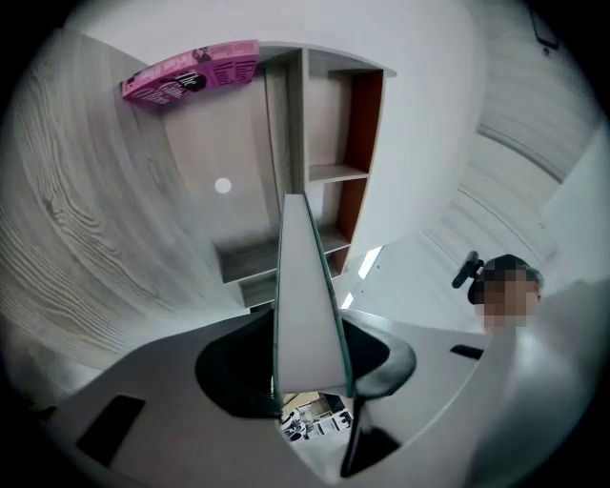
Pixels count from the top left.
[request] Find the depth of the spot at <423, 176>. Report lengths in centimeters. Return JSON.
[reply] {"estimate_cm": 71.6}
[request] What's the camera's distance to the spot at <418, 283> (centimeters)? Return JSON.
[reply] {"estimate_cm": 194.6}
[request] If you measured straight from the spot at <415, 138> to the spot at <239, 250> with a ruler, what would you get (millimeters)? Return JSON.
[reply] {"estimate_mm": 995}
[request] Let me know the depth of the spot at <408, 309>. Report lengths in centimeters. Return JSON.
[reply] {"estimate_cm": 223.8}
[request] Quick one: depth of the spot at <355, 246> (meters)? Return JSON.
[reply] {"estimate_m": 0.936}
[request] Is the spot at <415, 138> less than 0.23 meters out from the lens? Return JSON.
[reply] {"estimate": false}
